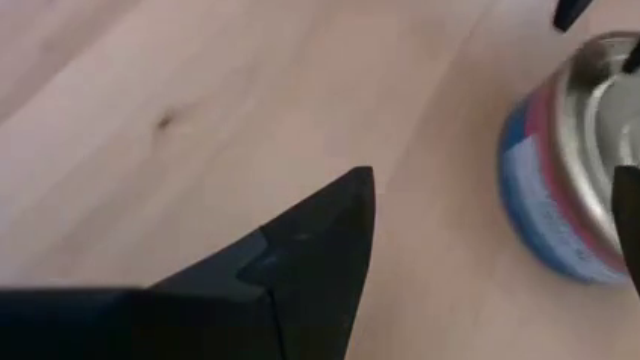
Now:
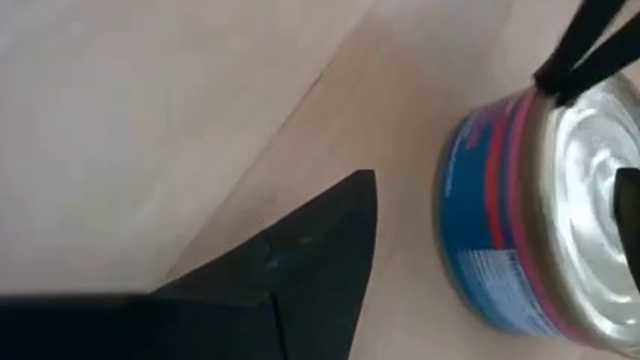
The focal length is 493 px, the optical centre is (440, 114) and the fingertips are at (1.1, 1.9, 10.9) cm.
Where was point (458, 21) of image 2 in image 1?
[540, 39]
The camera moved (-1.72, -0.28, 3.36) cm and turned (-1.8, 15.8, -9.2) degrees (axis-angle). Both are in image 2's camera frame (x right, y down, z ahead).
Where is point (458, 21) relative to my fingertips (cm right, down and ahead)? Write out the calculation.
Match in image 1: (540, 39)
Lens distortion: small
Corrected for the turn = (540, 39) rotated by (1.8, -15.8, 9.2) degrees = (415, 31)
Shift in x = 415 − 458 = -43 px
Pixels from centre = 415 − 440 = -25 px
Depth = (focal length × move right − pixels from centre × move ahead) / shift = (493 × (-1.72) − (-25) × 3.36) / (-43) = (-847.96 − (-84)) / (-43) = -763.96 / (-43) = 17.8 cm
Right of the camera = (x − centre x) × depth / focal length = (458 − 440) × 17.8 / 493 = 0.6 cm
Down from the camera = (y − centre y) × depth / focal length = (21 − 114) × 17.8 / 493 = -3.4 cm
From the fingertips = (right, down, depth) − fingertips = (0.6, -3.4, 17.8) − (1.1, 1.9, 10.9) = (-0.5, -5.3, 6.9) cm
Between the fingers? no
